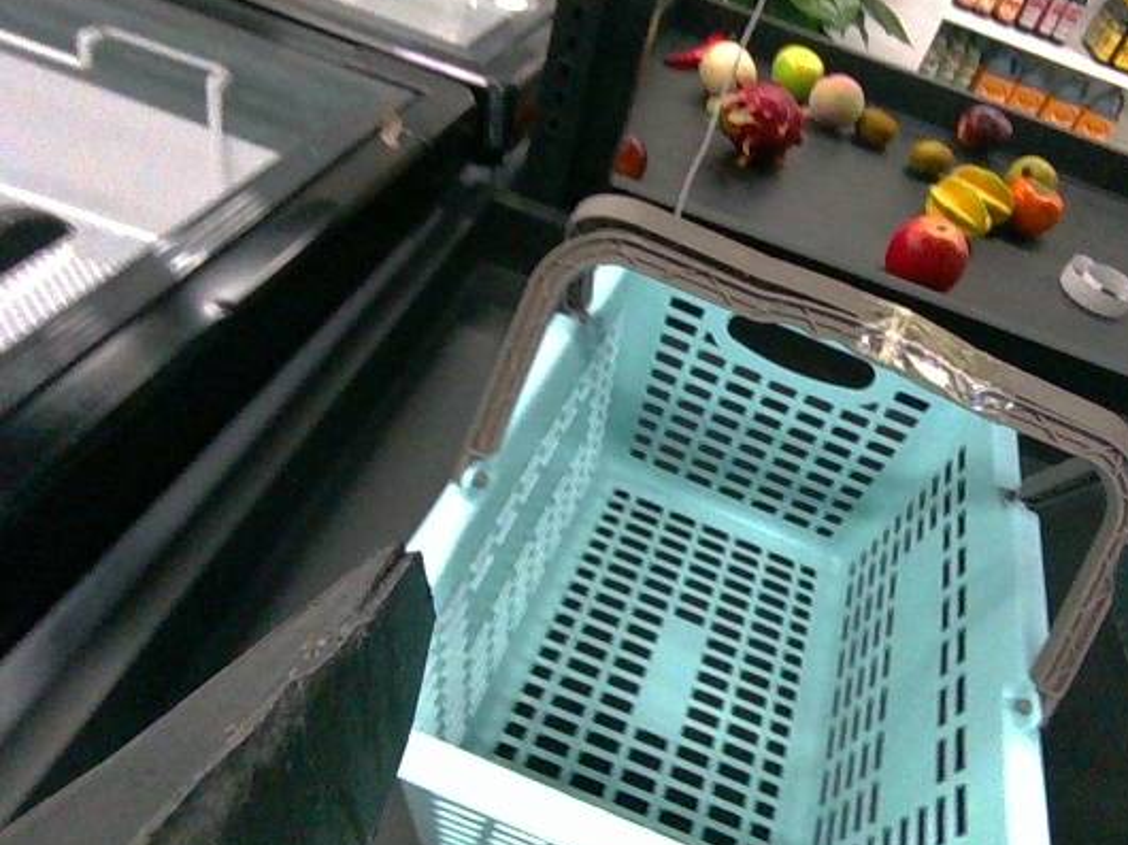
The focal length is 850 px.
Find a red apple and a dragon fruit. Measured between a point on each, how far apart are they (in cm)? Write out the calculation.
Red apple: at (929, 250), depth ≈ 102.5 cm
Dragon fruit: at (758, 116), depth ≈ 113.9 cm
Difference across the image ≈ 28.0 cm
Depth difference = 113.9 − 102.5 = 11.4 cm
Total distance = √(difference across the image² + depth difference²) = √(28.0² + 11.4²) = 30.2 cm
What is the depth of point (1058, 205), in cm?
124.9
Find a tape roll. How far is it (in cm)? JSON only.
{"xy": [1095, 286], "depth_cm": 118.3}
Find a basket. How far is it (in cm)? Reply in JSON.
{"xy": [745, 665], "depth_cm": 58.9}
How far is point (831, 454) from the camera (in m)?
0.632
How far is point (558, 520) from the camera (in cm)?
56.5
